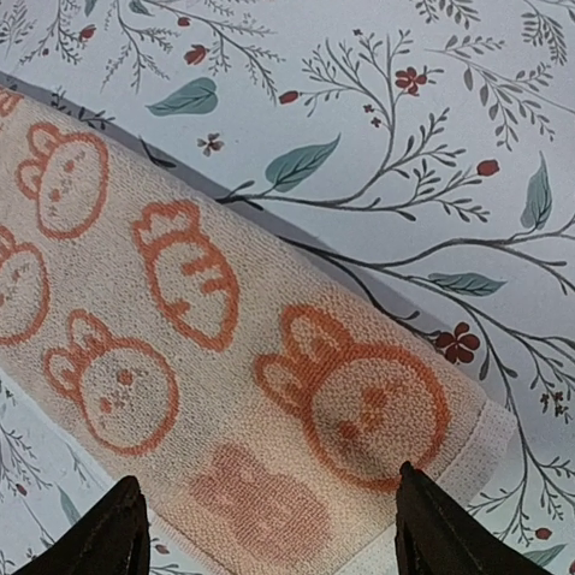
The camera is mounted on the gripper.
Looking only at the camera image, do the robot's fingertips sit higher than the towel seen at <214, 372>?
No.
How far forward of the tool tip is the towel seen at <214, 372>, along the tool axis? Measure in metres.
Looks like 0.060 m.
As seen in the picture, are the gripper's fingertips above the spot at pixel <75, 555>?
Yes.
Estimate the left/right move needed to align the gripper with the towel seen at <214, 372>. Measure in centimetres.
I'd say 2.0 cm to the left.
